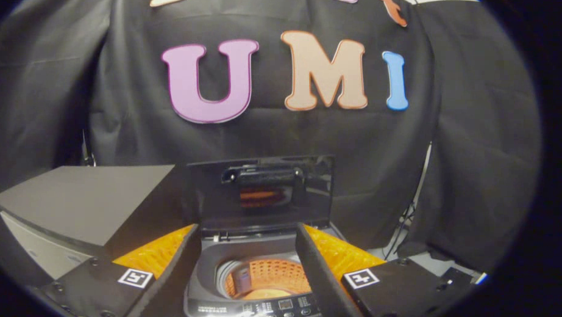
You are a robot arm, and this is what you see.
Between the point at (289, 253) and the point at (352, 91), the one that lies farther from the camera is the point at (352, 91).
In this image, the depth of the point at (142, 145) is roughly 22 inches.
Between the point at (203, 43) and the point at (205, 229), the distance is 24 inches.
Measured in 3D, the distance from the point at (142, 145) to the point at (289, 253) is 24 inches.
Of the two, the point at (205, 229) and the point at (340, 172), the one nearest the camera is the point at (205, 229).
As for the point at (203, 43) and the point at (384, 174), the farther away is the point at (384, 174).
